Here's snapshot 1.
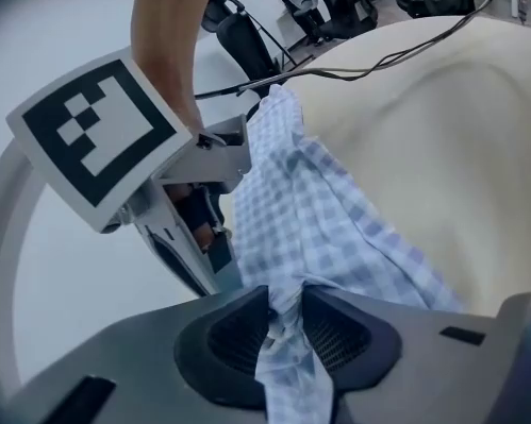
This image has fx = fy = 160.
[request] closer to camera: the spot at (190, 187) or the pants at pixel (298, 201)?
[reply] The spot at (190, 187).
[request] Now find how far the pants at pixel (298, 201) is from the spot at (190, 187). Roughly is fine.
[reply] 119 mm.
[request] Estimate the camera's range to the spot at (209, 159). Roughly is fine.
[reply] 97 mm.
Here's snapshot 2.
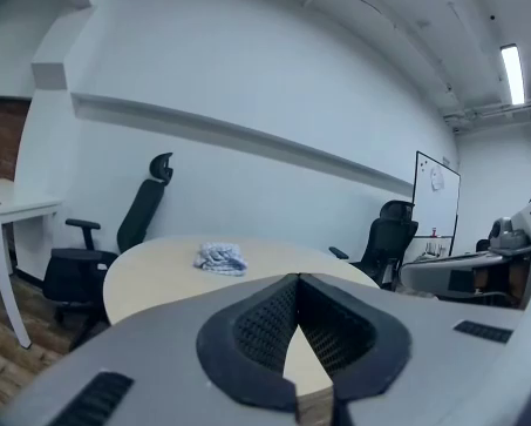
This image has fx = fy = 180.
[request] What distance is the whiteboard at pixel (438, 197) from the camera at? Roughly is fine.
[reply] 1439 mm.
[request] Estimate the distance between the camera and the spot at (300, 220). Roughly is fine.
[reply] 1586 mm.
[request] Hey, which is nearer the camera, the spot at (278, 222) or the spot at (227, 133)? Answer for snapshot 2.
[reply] The spot at (227, 133).
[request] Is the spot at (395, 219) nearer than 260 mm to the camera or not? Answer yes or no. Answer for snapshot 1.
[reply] Yes.
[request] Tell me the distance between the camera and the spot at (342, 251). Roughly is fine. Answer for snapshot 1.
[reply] 129 mm.
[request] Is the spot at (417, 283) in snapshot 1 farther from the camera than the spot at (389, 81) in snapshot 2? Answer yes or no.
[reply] No.
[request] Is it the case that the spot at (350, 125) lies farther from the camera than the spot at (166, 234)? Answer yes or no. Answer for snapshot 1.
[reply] Yes.
